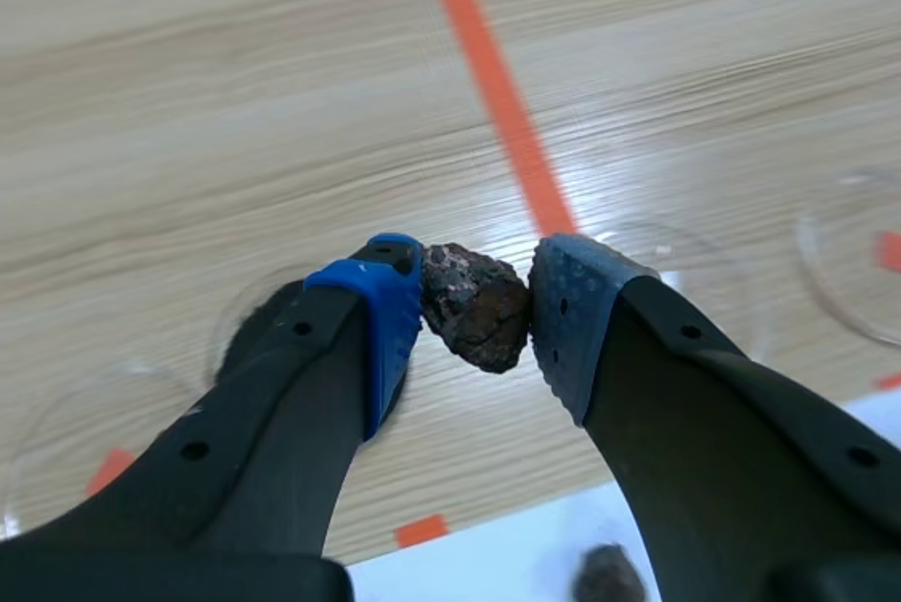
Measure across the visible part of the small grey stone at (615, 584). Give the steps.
Physical size ≈ 2.4 cm
Edge pixels: (581, 570), (644, 596)
Size in the image = √((644 - 581)² + (596 - 570)²) = 68 px
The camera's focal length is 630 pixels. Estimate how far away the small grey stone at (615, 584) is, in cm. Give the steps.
Distance = focal length × physical size / size in the image = 630 × 2.4 / 68 = 22.2 cm
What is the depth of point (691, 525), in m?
0.096
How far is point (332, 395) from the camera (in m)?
0.106
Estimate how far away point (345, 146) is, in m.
0.344
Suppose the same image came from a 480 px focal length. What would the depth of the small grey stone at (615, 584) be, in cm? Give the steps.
Distance = focal length × physical size / size in the image = 480 × 2.4 / 68 = 16.9 cm
